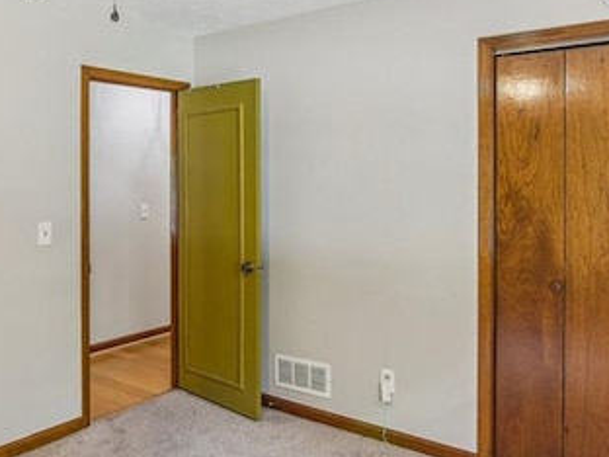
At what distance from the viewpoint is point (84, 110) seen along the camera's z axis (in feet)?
9.95

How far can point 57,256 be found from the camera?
2969mm

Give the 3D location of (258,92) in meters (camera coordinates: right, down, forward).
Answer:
(-0.27, -0.78, 3.22)

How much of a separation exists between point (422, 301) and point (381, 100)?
3.48 feet

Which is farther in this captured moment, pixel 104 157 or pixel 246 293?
pixel 104 157

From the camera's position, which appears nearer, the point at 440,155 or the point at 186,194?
the point at 440,155

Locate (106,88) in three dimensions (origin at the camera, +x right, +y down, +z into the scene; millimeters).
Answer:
(-1651, -1160, 4505)

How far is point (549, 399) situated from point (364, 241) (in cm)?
110

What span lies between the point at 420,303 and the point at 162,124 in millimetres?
3011

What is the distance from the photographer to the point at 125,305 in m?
4.81

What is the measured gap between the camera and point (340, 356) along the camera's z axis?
3.33 metres

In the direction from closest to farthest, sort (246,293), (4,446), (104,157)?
(4,446), (246,293), (104,157)

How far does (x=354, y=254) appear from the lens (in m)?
3.22

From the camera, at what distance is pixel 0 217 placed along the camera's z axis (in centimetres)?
268

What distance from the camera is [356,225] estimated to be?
3.20 meters

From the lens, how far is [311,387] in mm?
3450

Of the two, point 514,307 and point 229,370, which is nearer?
point 514,307

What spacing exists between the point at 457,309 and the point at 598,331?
579 mm

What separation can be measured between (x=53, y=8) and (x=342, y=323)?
7.61ft

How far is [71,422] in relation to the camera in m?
3.13

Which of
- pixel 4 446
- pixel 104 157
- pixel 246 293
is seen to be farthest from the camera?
pixel 104 157

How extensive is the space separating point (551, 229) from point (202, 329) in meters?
2.09

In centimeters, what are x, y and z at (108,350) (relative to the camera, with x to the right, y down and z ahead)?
(-161, 98, 463)
